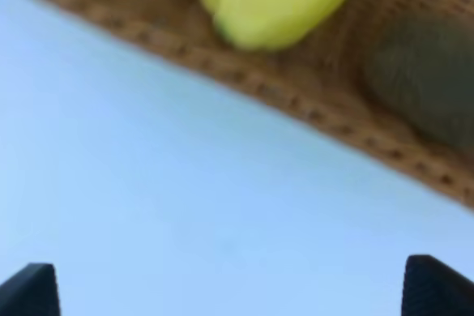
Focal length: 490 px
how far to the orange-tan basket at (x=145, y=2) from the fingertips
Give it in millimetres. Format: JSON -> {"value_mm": 158}
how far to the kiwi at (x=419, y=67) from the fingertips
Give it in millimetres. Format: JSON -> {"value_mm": 182}
